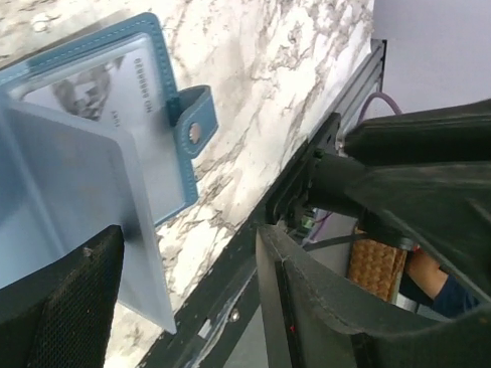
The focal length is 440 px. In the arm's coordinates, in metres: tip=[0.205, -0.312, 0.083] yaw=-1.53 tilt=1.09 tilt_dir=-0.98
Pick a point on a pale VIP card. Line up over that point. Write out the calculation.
Pale VIP card: pixel (104, 88)
Spot straight below the gripper: (44, 188)
Error right in the picture: about 0.021 m
Error up in the picture: about 0.041 m
Picture right, in the arm's axes = (cos(yaw), sin(yaw)) = (cos(-1.53), sin(-1.53)) = (0.041, -0.999)
Picture up, in the arm's axes = (-sin(yaw), cos(yaw)) = (0.999, 0.041)
Move = error right * picture right + error up * picture up = 0.021 * (0.041, -0.999) + 0.041 * (0.999, 0.041) = (0.042, -0.019) m
Goal = tip + move = (0.205, -0.312) + (0.042, -0.019) = (0.247, -0.331) m
Distance to move = sqrt(0.042^2 + (-0.019)^2) = 0.046 m
Lined up before the move (within 0.02 m)? 0.046 >= 0.02, so no
